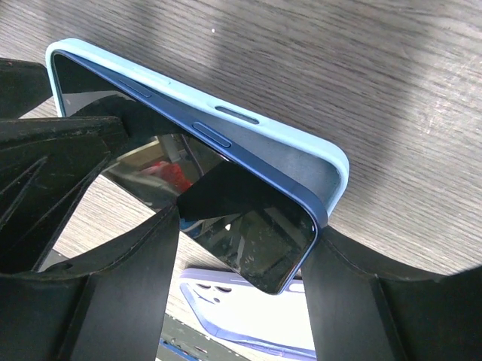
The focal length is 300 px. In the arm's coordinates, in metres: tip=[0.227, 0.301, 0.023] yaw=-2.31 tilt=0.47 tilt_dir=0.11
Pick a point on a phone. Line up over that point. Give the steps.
Phone: at (248, 241)
Where the gripper would land: (236, 215)
Offset right in the picture ≈ 0.014 m
Offset up in the picture ≈ 0.004 m
Picture right, in the arm's axes = (cos(yaw), sin(yaw)) = (cos(-2.31), sin(-2.31)) = (-0.674, -0.739)
Picture up, in the arm's axes = (-sin(yaw), cos(yaw)) = (0.739, -0.674)
Move = offset right · picture right + offset up · picture up = 0.014 · (-0.674, -0.739) + 0.004 · (0.739, -0.674) = (-0.006, -0.013) m
New position = tip + move = (0.227, 0.301) + (-0.006, -0.013) = (0.221, 0.288) m
Distance to move = √((-0.006)² + (-0.013)²) = 0.014 m
Lined up before moving (within 0.02 m)? 0.014 < 0.02, so yes
